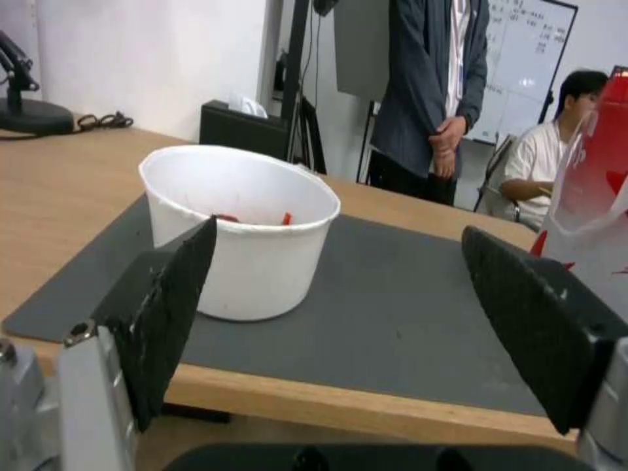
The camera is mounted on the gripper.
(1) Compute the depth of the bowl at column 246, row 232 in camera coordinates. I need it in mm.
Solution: 281
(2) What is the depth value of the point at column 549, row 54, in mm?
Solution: 2798
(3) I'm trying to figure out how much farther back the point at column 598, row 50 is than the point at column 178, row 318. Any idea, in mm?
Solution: 2736
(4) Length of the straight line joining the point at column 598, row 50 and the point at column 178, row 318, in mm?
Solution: 3972
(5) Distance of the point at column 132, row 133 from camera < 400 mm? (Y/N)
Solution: N
